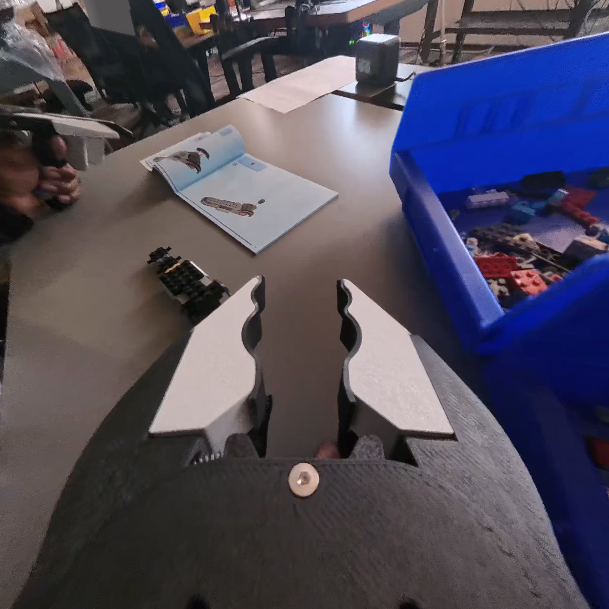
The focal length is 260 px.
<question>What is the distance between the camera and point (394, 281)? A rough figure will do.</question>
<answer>Estimated at 217 mm.</answer>
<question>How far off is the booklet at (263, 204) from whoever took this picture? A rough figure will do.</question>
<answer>Looks like 313 mm.</answer>
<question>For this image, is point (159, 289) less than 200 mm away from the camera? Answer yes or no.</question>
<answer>no</answer>
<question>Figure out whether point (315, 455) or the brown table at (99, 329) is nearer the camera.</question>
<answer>Point (315, 455) is the nearer one.</answer>
